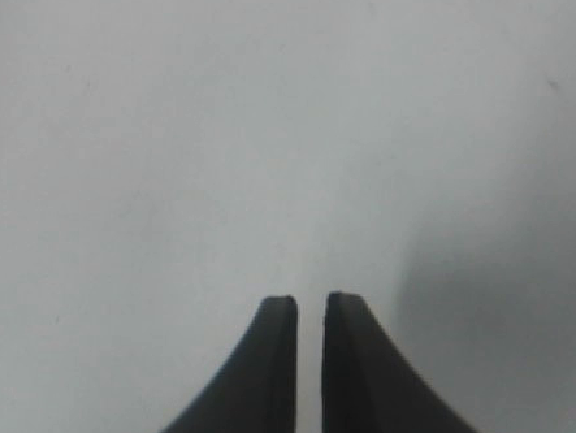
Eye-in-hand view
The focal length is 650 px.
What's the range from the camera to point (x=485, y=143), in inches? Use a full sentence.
The estimated depth of point (x=485, y=143) from the camera is 7.3 in.
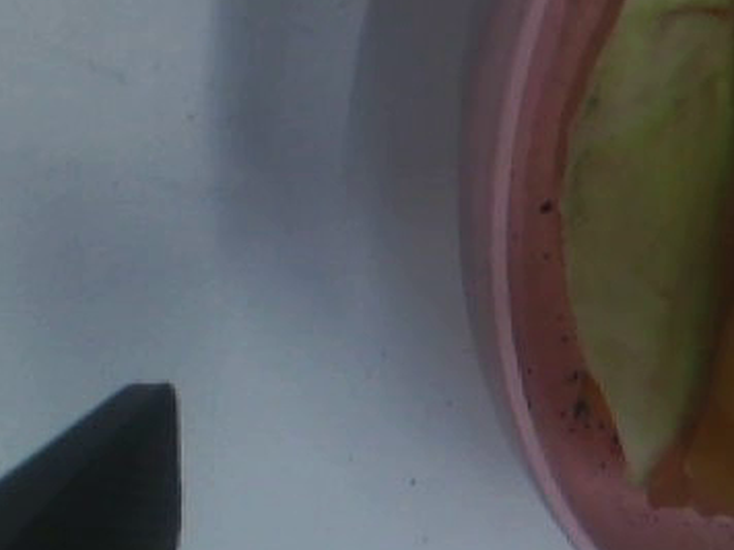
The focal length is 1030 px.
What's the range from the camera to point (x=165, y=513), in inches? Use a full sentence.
The estimated depth of point (x=165, y=513) from the camera is 4.6 in.
